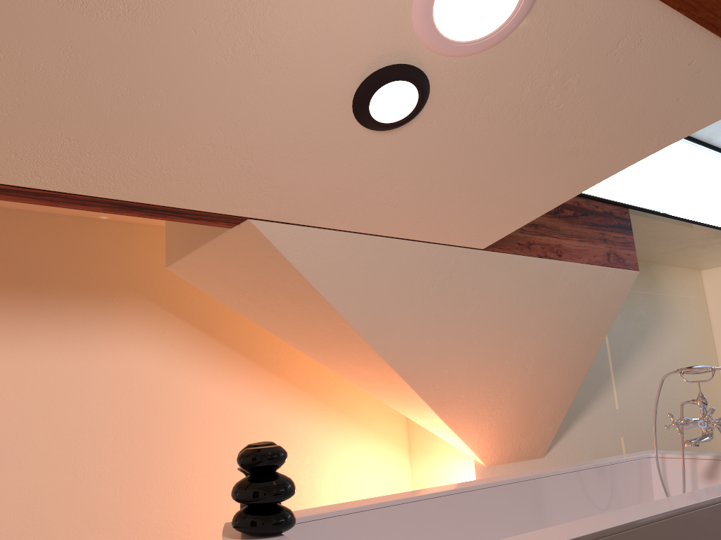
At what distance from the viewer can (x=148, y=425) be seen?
3012 mm

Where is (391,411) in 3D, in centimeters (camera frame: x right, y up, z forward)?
(19, -73, 387)

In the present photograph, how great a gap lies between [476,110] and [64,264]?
2.04 metres

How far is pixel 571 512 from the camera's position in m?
2.36

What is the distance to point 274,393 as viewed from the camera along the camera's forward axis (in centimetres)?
343

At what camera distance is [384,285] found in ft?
8.02

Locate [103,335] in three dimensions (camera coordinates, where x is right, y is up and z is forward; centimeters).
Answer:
(-122, -19, 296)

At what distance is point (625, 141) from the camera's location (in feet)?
7.85

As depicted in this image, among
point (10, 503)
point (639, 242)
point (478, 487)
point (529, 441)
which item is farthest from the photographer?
point (639, 242)

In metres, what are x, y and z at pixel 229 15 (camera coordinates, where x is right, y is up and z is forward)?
(-0.31, 0.67, 1.49)

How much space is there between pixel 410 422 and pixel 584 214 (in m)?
1.64

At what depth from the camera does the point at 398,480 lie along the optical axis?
3.81 metres

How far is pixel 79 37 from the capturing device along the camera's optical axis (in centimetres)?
140

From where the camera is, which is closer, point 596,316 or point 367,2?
point 367,2

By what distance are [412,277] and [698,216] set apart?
247 centimetres

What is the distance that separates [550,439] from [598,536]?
249 centimetres

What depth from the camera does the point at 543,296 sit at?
9.86ft

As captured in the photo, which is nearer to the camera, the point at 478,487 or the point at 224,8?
the point at 224,8

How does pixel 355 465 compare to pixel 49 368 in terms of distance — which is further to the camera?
pixel 355 465

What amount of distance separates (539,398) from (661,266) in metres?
2.33

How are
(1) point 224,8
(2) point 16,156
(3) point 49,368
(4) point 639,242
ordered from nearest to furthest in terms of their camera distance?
(1) point 224,8 → (2) point 16,156 → (3) point 49,368 → (4) point 639,242

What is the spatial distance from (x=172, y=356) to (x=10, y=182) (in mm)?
1638

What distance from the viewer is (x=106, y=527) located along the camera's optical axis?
112 inches
